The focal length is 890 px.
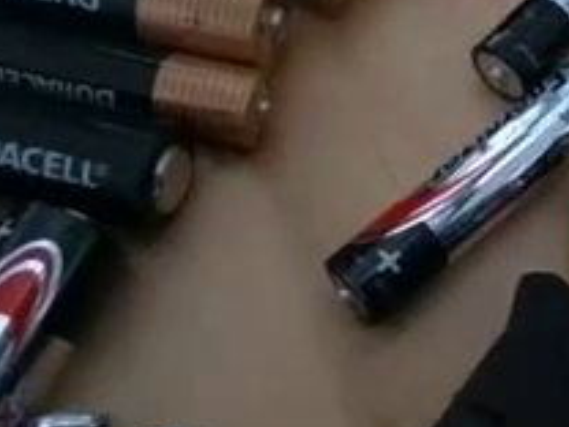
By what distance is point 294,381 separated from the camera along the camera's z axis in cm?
11.0

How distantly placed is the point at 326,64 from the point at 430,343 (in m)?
0.042

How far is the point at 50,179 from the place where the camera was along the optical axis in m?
0.114

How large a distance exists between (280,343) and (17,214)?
3.4 cm

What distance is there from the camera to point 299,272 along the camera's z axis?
115 millimetres

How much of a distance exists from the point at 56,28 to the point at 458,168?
2.22 inches

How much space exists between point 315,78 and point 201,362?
0.041 meters

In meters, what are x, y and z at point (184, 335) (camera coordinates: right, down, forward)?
(-0.011, 0.015, 0.115)

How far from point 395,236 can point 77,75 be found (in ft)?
0.150

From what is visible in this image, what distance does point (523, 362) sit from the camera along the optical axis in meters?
0.080

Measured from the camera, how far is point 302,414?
109 millimetres

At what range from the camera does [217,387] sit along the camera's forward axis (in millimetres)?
112

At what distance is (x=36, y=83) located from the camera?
0.122m

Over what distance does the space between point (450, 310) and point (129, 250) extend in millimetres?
41

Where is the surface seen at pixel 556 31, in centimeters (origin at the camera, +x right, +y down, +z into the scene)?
(3.6, -2.5, 11.4)

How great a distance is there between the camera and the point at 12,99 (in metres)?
0.119

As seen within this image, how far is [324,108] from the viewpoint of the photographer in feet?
0.405

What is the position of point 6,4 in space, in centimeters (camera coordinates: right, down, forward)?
(-3.5, -2.8, 12.7)
